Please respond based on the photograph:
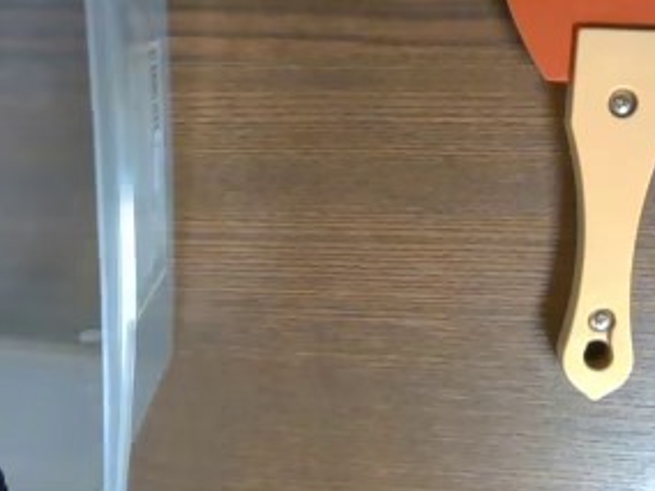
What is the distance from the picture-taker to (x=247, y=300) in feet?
0.97

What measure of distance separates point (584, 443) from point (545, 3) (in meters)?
0.17

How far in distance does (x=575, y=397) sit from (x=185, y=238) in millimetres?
163

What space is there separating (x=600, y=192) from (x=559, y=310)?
0.163 feet

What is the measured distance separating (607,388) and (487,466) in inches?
2.32

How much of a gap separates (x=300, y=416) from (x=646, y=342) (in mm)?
136

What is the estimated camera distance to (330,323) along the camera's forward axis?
0.29 m

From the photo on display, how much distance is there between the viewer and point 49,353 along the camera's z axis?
0.31 metres

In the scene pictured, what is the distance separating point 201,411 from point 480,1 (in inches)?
7.58

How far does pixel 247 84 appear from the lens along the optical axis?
11.13 inches

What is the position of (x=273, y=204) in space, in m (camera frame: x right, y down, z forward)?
(-0.020, -0.016, 0.289)

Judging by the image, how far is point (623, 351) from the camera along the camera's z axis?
0.862 ft

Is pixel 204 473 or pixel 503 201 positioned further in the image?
pixel 204 473

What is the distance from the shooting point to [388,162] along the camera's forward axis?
0.28 metres

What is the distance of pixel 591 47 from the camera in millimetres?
246

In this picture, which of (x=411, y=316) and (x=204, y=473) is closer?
(x=411, y=316)

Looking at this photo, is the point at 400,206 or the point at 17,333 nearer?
the point at 400,206

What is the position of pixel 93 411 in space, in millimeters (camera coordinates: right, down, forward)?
(-96, 68, 315)

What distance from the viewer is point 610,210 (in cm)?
25.5

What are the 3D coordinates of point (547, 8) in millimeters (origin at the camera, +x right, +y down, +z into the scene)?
(75, -81, 249)

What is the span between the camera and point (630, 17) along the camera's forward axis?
24.5 cm
